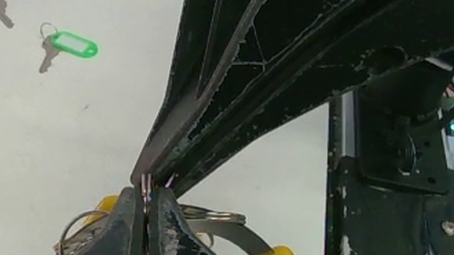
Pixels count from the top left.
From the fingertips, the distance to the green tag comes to 39.2 cm.
